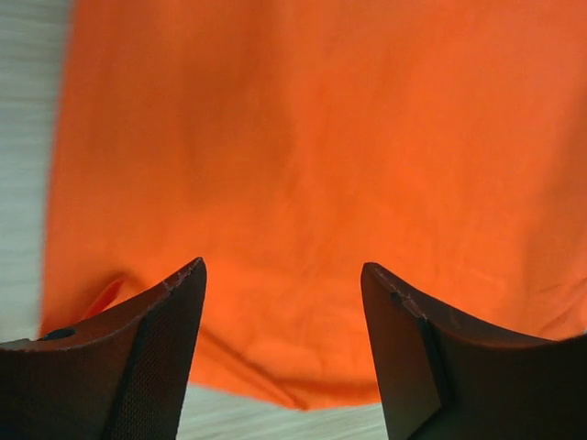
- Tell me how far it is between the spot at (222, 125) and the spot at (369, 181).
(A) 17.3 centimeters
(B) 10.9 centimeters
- (B) 10.9 centimeters
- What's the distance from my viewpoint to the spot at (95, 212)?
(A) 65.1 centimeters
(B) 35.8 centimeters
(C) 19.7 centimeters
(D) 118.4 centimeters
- (C) 19.7 centimeters
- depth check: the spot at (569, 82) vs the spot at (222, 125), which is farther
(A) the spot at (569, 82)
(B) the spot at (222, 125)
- (A) the spot at (569, 82)
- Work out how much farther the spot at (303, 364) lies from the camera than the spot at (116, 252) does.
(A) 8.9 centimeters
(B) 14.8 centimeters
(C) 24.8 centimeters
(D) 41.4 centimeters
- (A) 8.9 centimeters
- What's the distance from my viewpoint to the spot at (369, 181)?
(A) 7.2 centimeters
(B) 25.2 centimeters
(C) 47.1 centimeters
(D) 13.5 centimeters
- (B) 25.2 centimeters
